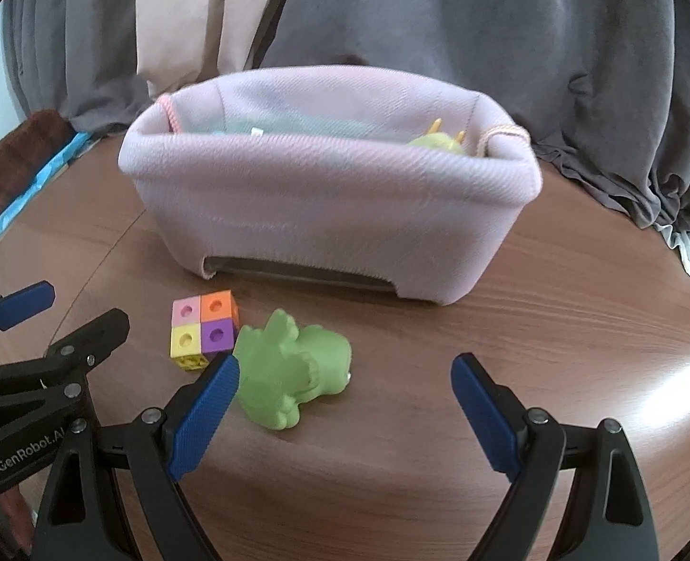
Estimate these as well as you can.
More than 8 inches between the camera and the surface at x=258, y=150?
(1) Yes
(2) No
2
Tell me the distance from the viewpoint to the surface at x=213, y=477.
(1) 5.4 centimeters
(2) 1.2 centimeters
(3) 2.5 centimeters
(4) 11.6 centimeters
4
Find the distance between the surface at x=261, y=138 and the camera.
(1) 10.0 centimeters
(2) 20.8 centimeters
1
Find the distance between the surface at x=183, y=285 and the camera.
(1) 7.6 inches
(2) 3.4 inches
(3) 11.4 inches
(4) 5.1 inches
1
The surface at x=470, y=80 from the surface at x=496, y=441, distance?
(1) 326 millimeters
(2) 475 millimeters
2
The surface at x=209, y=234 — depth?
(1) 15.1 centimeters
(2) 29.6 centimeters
1
